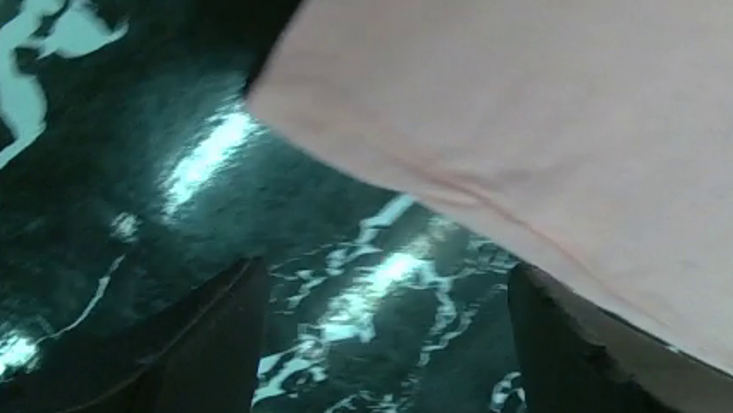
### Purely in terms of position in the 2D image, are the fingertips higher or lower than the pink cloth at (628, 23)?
lower

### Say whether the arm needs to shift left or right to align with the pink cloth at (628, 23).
right

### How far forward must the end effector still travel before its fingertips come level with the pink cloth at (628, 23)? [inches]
4.2

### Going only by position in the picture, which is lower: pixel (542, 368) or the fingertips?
pixel (542, 368)

